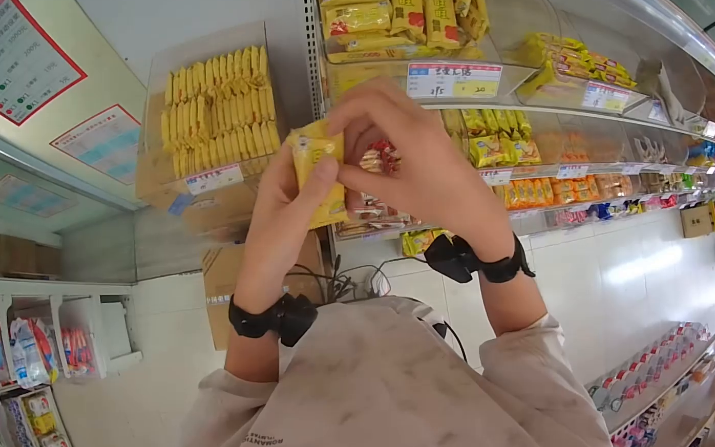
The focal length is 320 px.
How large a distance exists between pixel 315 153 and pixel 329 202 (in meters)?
0.049

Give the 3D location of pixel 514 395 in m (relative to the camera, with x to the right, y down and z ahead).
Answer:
(0.161, 0.178, 0.261)

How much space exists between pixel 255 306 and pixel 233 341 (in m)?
0.078

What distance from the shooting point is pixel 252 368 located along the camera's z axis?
34.2 cm

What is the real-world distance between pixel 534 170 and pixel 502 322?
0.467 metres

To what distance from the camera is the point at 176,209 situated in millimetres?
732

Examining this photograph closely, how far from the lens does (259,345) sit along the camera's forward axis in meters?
0.337

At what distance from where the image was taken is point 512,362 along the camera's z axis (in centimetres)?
28.5

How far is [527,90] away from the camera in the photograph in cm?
36.0

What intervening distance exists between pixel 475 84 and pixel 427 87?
55mm

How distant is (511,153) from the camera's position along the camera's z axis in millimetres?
608

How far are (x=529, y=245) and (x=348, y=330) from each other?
1510 millimetres

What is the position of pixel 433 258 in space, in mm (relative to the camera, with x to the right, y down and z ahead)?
(76, 35, 309)

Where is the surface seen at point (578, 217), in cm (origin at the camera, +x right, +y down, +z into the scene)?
(102.5, -4.9, 120.5)

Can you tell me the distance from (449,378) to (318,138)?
272 mm

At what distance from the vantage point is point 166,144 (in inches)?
20.25

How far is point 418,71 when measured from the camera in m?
0.277

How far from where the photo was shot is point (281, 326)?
328 mm
